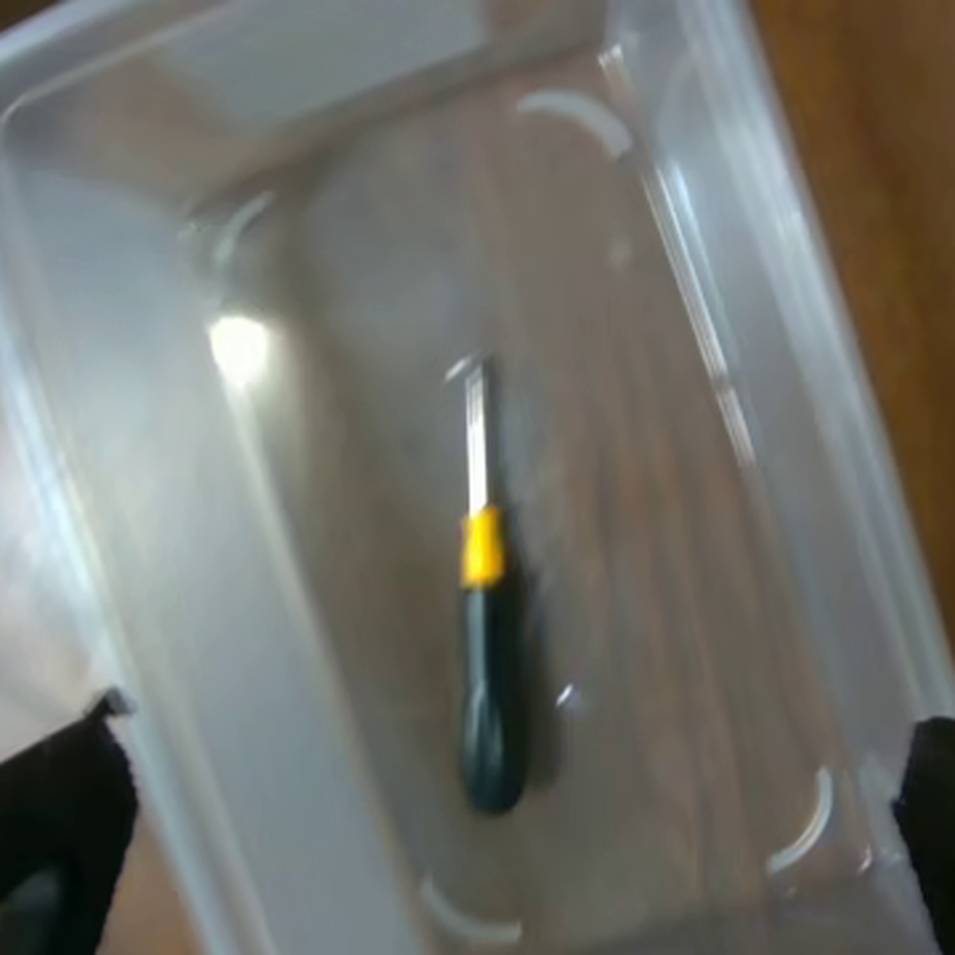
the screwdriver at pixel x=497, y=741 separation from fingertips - 19.2 cm.
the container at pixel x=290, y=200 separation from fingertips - 24.4 cm.
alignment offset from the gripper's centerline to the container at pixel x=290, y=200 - 7.6 cm left and 3.5 cm up.
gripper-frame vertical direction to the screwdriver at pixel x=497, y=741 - Down.
